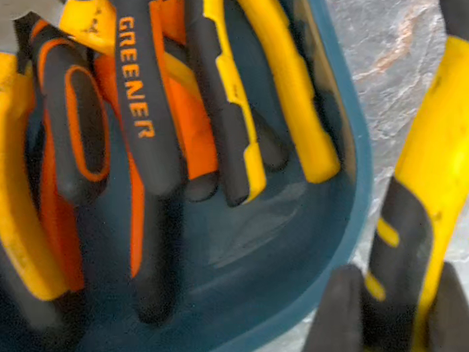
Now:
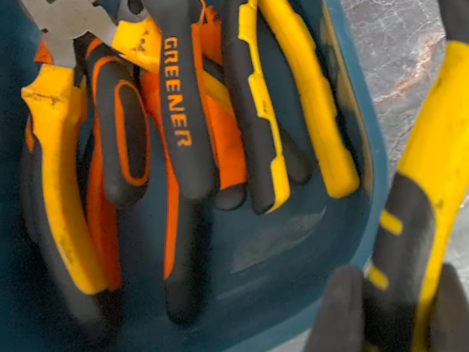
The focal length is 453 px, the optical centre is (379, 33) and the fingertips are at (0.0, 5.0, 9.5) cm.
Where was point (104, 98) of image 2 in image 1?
[53, 85]
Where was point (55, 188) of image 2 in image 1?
[1, 187]
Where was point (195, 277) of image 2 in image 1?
[165, 273]
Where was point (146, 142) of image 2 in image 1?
[103, 133]
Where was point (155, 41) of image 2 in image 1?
[108, 21]
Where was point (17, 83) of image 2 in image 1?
out of view
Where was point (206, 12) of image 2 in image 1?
out of view
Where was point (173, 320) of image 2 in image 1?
[143, 320]
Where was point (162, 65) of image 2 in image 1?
[117, 48]
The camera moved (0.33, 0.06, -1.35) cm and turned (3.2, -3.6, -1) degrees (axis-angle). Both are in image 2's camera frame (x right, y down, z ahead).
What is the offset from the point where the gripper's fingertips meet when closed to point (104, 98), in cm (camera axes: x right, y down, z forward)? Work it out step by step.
Same point in image 1: (53, 85)
Lens distortion: small
Without the rotation = (53, 85) rotated by (-3.2, 3.6, 1) degrees = (91, 103)
Parallax in x = 91 - 104 = -13 px
Pixels from centre = 91 - 379 = -288 px
Depth = (focal length * move right - pixels from centre * move ahead) / parallax = (453 * 0.33 - (-288) * (-1.35)) / (-13) = (149.49 - 388.8) / (-13) = -239.31 / (-13) = 18.4 cm
Right of the camera ≈ -11.2 cm
Down from the camera ≈ 2.5 cm
Offset = (right, down, depth) - fingertips = (-11.2, 2.5, 18.4) - (0.0, 5.0, 9.5) = (-11.2, -2.5, 8.9) cm
Is that point where the fingertips would close? no
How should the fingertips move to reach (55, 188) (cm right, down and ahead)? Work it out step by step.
Same point in image 1: (1, 187)
Lens distortion: small
Without the rotation = (1, 187) rotated by (-3.2, 3.6, 1) degrees = (37, 201)
Parallax in x = 37 - 55 = -18 px
Pixels from centre = 37 - 379 = -342 px
Depth = (focal length * move right - pixels from centre * move ahead) / parallax = (453 * 0.33 - (-342) * (-1.35)) / (-18) = (149.49 - 461.7) / (-18) = -312.21 / (-18) = 17.3 cm
Right of the camera ≈ -12.4 cm
Down from the camera ≈ 5.6 cm
Offset = (right, down, depth) - fingertips = (-12.4, 5.6, 17.3) - (0.0, 5.0, 9.5) = (-12.4, 0.6, 7.8) cm
Is that point where the fingertips would close? no
